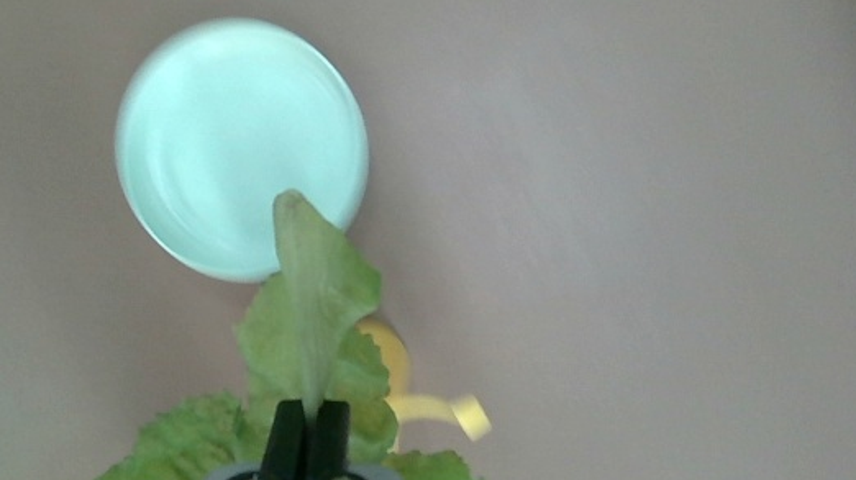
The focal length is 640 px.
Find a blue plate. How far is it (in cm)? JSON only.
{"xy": [240, 117], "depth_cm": 51.1}
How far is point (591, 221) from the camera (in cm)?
48.5
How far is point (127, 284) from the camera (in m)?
0.543
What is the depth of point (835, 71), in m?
0.456
